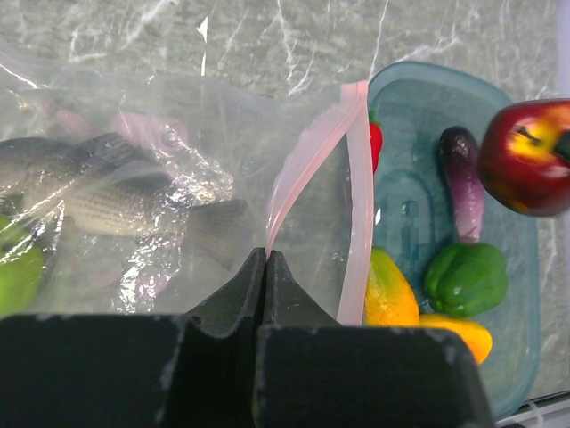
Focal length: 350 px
Question: Please tell me whether pixel (337, 269) or pixel (171, 157) is farther from the camera.
Answer: pixel (337, 269)

Question: In this image, is pixel (287, 30) over 500 mm away from the camera?
Answer: no

Question: the camera and pixel (394, 296) less than 200 mm apart?
Answer: no

Question: Work out how far pixel (49, 278) is from the camera's viewpoint. Report lengths in millimeters.
Answer: 273 mm

Question: what depth is pixel (442, 109) at
Report lengths in millimeters.
Answer: 438 mm

Question: In this picture, how far from the camera is pixel (554, 154)? Report lengths in millimeters.
Answer: 206 mm

Question: Judging from the image, how far is pixel (394, 296) from pixel (554, 154)? Report lengths in millimeters.
Answer: 180 mm

